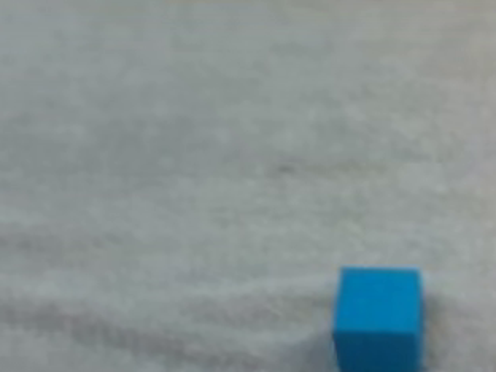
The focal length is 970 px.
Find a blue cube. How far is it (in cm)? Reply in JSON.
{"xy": [380, 302], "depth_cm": 46.1}
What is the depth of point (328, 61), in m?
0.66
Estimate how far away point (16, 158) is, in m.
0.63
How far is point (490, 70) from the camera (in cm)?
62.2
